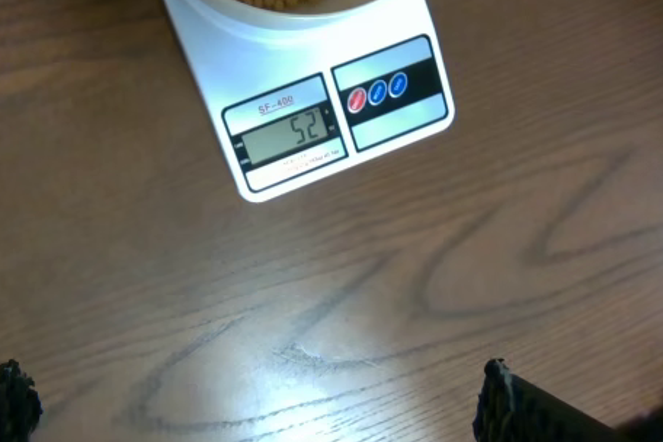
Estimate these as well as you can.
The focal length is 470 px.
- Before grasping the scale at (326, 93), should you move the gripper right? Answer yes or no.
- Yes.
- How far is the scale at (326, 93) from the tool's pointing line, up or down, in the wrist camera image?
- Up: 2.0 cm.
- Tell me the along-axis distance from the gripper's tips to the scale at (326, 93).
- ~22.8 cm.
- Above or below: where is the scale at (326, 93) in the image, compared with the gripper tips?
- Above.
